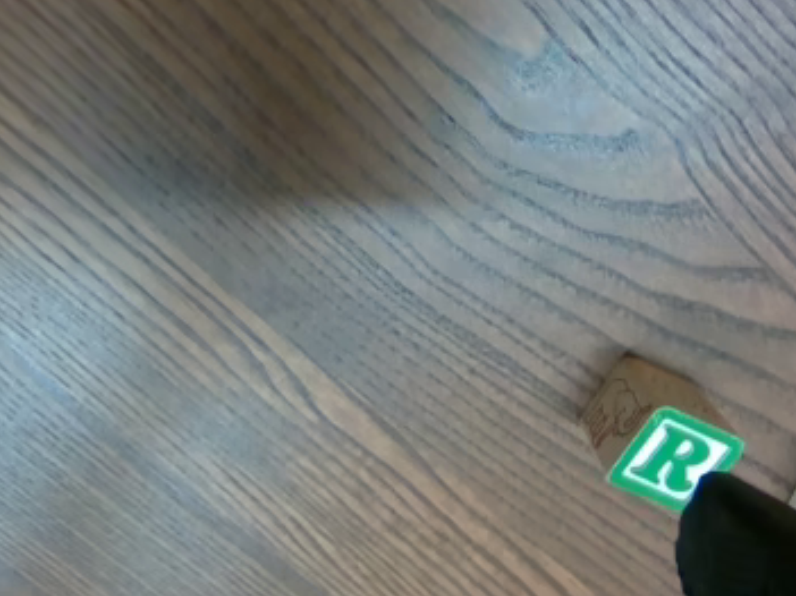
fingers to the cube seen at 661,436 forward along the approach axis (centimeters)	9.8
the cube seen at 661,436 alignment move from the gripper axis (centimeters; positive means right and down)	[10.9, 7.0]
